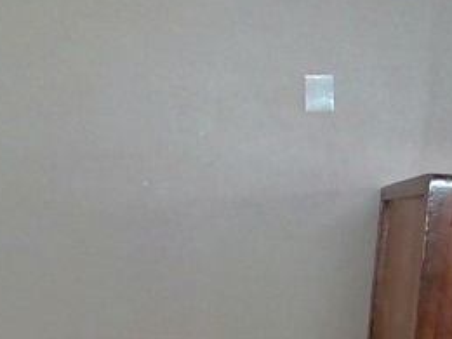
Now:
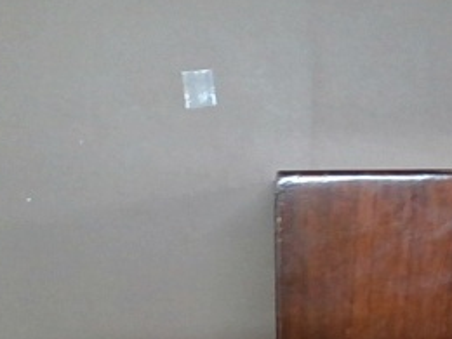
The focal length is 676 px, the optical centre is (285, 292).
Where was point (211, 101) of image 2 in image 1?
[329, 106]
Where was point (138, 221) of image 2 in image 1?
[247, 214]
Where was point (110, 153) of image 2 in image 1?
[227, 147]
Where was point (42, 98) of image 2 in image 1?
[169, 88]
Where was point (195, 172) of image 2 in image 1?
[307, 173]
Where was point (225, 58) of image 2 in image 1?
[347, 66]
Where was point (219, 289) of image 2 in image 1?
[318, 287]
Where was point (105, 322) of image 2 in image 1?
[204, 308]
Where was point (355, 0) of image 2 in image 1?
out of view
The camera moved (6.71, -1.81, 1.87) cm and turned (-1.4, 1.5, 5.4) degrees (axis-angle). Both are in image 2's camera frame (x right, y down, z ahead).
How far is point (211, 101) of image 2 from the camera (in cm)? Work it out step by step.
In image 1: (329, 106)
Lens distortion: small
Corrected for the turn = (329, 106) rotated by (1.4, -1.5, -5.4) degrees = (293, 86)
Shift in x = 293 - 211 = 82 px
Pixels from centre = 293 - 285 = 8 px
Depth = (focal length × move right - pixels from centre × move ahead) / shift = (676 × 6.71 - 8 × 1.87) / 82 = (4535.96 - 14.96) / 82 = 4521 / 82 = 55.1 cm
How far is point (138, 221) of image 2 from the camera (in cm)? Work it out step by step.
In image 1: (247, 214)
Lens distortion: small
Corrected for the turn = (247, 214) rotated by (1.4, -1.5, -5.4) degrees = (221, 202)
Shift in x = 221 - 138 = 83 px
Pixels from centre = 221 - 285 = -64 px
Depth = (focal length × move right - pixels from centre × move ahead) / shift = (676 × 6.71 - (-64) × 1.87) / 83 = (4535.96 - (-119.68)) / 83 = 4655.64 / 83 = 56.1 cm
